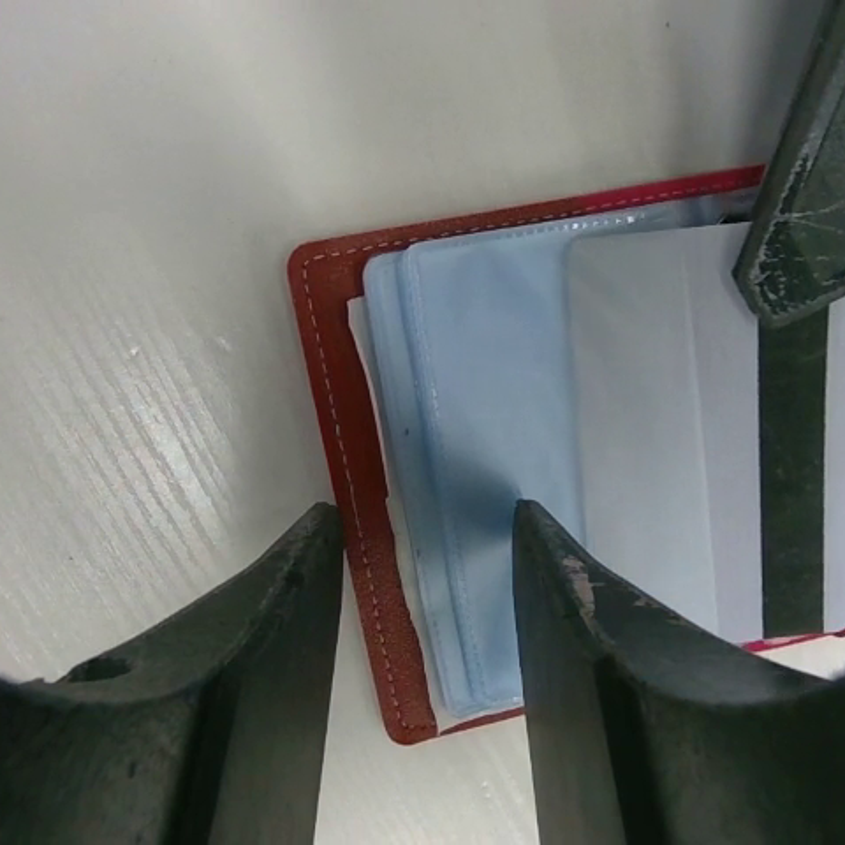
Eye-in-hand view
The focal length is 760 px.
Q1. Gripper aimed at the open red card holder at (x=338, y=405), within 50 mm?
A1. yes

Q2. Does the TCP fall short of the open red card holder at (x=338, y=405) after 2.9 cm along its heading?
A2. no

